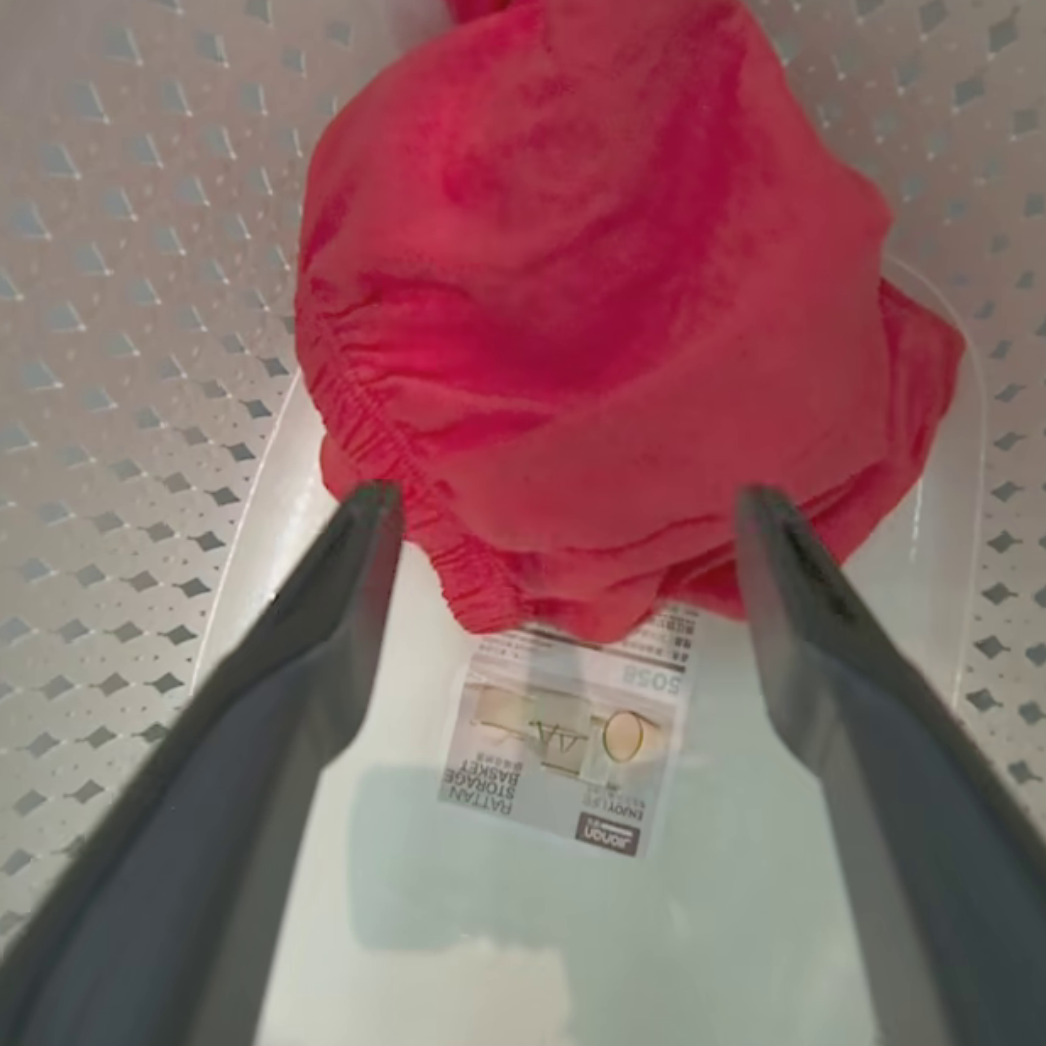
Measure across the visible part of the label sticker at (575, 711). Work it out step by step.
Actual size ≈ 5.9 cm
Opposite edges: (463, 680), (677, 740)
Size in the image = sqrt((677 - 463)^2 + (740 - 680)^2) = 222 px
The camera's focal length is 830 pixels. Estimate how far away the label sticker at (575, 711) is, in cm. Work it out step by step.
Distance from the camera = focal length * actual size / size in the image = 830 * 5.9 / 222 = 22.1 cm
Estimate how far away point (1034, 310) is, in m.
0.19
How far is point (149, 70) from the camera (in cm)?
14.0
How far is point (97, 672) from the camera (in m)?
0.17
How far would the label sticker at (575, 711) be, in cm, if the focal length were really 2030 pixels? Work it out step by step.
Distance from the camera = focal length * actual size / size in the image = 2030 * 5.9 / 222 = 54.0 cm
